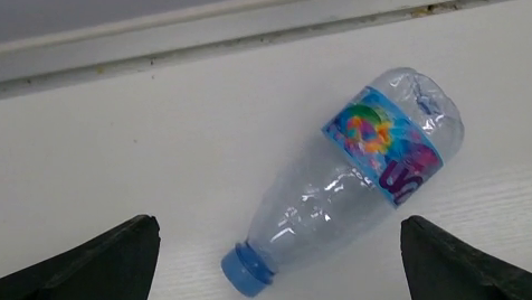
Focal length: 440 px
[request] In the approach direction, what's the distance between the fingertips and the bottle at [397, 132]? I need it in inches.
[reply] 3.0
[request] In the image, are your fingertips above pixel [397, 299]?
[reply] yes
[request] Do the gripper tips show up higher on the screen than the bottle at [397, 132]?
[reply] no
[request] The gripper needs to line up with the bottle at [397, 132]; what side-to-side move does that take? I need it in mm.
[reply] right by 58
